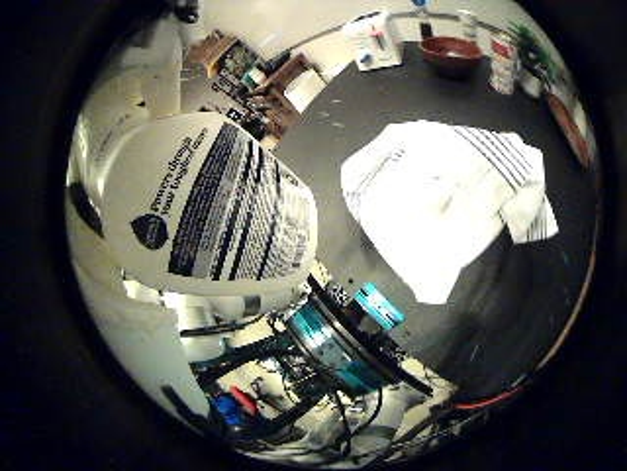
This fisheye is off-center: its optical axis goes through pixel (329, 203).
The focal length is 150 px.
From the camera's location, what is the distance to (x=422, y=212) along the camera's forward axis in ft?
0.71

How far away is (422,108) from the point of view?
11.11 inches

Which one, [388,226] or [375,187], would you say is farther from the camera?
[375,187]

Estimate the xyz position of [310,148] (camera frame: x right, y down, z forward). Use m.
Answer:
(-0.068, -0.151, 0.428)

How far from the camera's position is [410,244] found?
0.689 feet

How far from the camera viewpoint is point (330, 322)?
0.30m

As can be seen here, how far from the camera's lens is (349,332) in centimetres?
27.6

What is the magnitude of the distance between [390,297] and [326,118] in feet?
1.64

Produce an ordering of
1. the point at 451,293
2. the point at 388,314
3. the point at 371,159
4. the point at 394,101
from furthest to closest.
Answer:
the point at 394,101
the point at 371,159
the point at 388,314
the point at 451,293

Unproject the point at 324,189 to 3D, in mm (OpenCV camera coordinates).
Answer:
(-21, -22, 348)

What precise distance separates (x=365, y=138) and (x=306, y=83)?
0.83 m

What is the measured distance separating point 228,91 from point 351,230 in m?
4.16

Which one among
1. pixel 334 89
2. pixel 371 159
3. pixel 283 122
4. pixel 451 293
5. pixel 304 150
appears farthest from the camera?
pixel 283 122

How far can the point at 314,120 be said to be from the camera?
1.547 feet

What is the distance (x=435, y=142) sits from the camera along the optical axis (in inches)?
8.47

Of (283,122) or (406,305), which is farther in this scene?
(283,122)

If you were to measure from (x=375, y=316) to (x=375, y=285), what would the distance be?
0.06 metres

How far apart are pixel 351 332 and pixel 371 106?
1.945 feet

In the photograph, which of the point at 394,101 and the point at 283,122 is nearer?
the point at 394,101

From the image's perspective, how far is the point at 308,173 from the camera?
39.4cm

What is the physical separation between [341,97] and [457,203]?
1.535 ft

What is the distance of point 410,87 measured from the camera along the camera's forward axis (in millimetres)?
318

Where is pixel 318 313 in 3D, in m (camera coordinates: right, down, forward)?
(-0.039, 0.301, 0.325)
